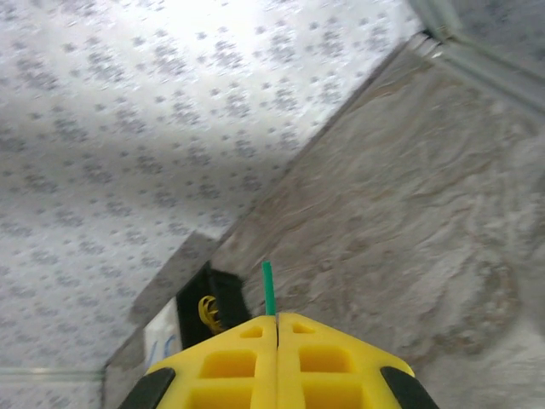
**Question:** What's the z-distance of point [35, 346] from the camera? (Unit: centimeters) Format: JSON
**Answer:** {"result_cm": 82.3}

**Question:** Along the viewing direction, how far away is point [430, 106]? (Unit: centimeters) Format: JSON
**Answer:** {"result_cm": 48.7}

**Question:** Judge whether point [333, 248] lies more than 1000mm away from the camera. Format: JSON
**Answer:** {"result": false}

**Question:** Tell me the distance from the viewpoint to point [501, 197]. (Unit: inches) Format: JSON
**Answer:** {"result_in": 15.0}

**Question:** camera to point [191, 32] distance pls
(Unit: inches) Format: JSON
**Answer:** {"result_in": 18.4}

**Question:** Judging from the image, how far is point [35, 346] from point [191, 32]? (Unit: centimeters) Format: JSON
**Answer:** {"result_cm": 84.4}

